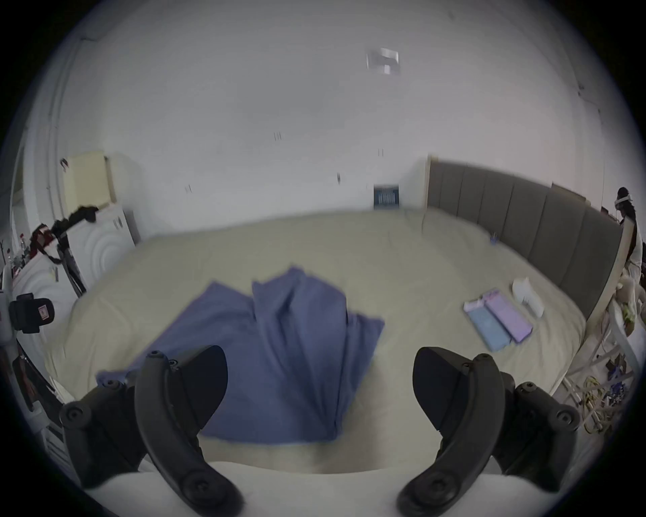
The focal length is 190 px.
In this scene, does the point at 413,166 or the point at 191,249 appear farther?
the point at 413,166

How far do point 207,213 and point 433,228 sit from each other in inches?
52.18

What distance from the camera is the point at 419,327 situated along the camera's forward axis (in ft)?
1.19

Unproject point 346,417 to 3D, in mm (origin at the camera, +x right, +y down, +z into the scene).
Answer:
(35, 241, 225)

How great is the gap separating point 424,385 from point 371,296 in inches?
15.50

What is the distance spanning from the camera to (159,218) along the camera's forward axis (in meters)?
1.05

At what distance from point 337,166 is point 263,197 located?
48.0cm

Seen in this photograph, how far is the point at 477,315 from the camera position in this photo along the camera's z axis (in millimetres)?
352

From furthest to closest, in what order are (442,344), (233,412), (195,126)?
1. (195,126)
2. (442,344)
3. (233,412)

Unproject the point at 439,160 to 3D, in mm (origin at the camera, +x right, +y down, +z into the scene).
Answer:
(759, -641, 987)

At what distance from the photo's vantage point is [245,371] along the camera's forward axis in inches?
11.72

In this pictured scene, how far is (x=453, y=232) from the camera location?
75.2cm

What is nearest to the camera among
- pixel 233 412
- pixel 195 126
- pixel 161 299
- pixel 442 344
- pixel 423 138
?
pixel 233 412

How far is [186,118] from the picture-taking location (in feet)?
2.58

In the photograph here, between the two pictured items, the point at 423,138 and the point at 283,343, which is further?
the point at 423,138

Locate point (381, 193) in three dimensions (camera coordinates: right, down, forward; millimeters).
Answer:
(374, -420, 1139)

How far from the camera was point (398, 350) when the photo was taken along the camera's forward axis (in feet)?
1.05

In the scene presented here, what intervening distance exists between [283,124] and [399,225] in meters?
0.86

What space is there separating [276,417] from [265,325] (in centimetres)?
18.8

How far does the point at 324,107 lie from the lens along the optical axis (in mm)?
878

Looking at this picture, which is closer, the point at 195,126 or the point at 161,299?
the point at 161,299

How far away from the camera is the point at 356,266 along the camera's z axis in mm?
600

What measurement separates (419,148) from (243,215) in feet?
4.00
